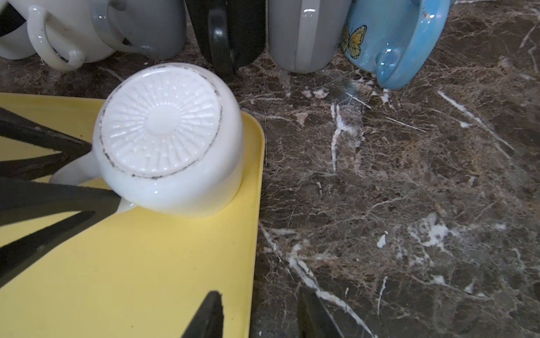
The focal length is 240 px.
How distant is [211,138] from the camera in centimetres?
13.8

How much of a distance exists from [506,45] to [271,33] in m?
0.273

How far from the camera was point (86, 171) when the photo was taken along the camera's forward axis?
14.2cm

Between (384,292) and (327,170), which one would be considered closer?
(384,292)

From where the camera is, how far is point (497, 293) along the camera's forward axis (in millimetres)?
197

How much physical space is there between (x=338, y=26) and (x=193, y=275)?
24.2 cm

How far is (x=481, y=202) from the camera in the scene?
0.727ft

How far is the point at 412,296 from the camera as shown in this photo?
0.195 metres

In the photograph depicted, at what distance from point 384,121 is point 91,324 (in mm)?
304

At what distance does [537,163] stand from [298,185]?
0.225 meters

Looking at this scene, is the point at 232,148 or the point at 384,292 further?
the point at 384,292

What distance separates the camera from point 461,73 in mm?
271

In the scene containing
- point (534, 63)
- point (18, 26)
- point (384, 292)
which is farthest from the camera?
point (534, 63)

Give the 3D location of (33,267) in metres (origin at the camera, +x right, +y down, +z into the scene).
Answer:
(-0.196, 0.076, 0.194)

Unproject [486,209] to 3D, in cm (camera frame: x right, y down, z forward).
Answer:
(18.9, 3.3, 21.9)

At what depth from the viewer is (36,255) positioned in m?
0.122

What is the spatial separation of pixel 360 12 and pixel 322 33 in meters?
0.040

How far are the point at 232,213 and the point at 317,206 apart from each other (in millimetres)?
75

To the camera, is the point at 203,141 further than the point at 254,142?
No

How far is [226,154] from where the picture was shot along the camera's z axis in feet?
0.468

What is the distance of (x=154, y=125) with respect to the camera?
14.1 cm

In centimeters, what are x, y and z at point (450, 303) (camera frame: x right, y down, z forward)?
(13.8, 9.7, 19.4)

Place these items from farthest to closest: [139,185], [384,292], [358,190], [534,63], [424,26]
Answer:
[534,63], [358,190], [384,292], [424,26], [139,185]
